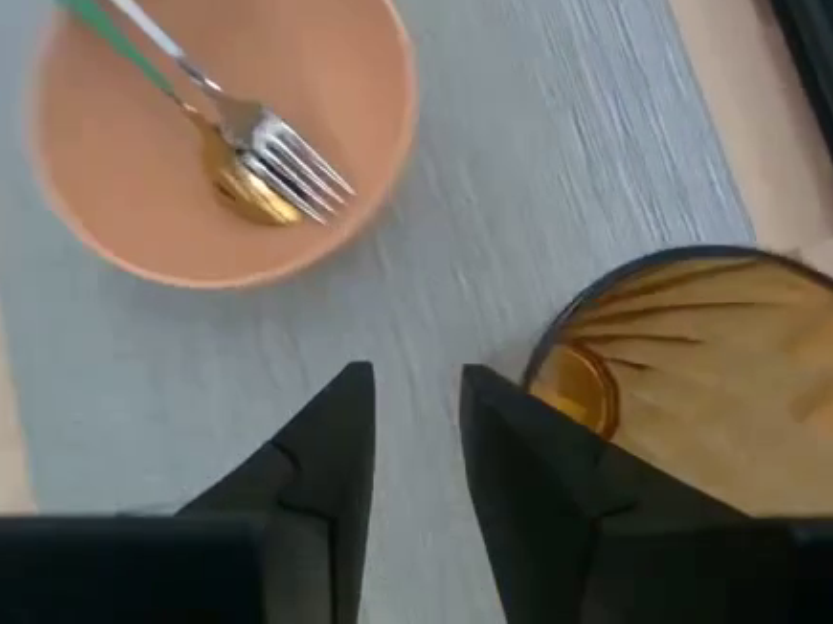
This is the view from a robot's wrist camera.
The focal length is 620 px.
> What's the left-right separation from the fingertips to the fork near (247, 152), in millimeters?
63mm left
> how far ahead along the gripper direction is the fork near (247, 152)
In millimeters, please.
196mm
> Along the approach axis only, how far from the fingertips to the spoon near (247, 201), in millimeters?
193mm
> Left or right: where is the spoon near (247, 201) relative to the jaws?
Left
